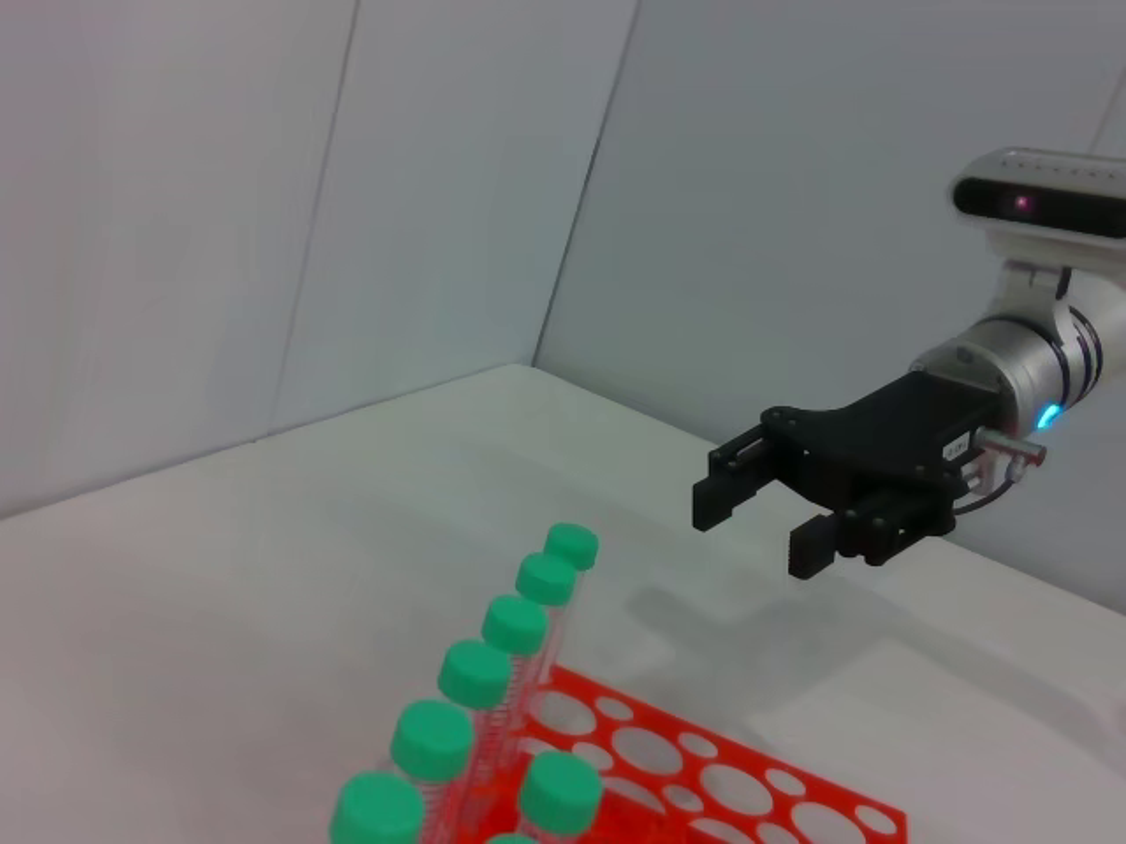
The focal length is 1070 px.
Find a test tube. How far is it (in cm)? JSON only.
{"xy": [431, 742], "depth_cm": 28.6}
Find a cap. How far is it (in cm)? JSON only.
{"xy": [560, 792], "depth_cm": 29.3}
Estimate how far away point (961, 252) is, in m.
0.865
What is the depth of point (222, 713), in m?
0.442
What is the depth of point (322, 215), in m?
0.649
